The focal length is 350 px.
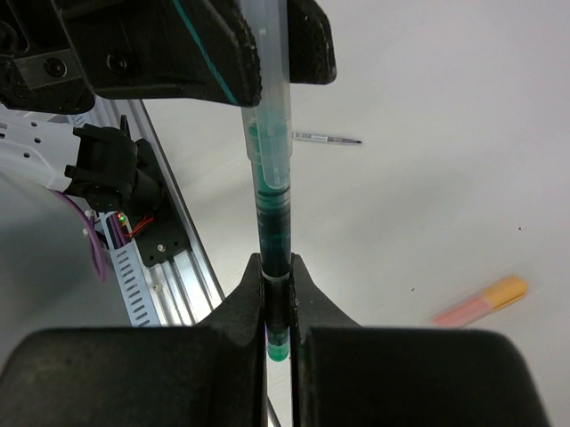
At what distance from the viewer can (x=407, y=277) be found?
0.402m

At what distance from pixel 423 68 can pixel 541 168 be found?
0.644 ft

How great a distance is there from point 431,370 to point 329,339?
0.39 inches

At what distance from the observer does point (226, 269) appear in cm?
45.9

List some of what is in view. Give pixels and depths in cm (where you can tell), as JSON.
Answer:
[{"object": "translucent green-tinted tube", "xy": [265, 107]}, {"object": "dark green pen", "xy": [274, 227], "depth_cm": 10.2}]

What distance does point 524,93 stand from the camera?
0.430m

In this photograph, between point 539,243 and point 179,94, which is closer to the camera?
point 179,94

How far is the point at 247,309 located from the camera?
0.088m

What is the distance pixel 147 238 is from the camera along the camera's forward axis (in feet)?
1.597

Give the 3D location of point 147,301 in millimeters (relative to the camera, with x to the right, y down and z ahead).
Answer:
(-185, 119, 473)

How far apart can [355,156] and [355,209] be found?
7.4 centimetres

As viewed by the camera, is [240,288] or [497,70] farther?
[497,70]

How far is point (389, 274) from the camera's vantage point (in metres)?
0.407

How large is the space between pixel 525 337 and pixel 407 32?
1.375 feet

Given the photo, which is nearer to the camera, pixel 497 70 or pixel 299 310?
pixel 299 310

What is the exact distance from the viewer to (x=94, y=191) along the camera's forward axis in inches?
15.12

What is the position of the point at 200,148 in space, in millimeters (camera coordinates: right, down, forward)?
(-124, -100, 525)

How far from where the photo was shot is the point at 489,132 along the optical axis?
1.399 ft
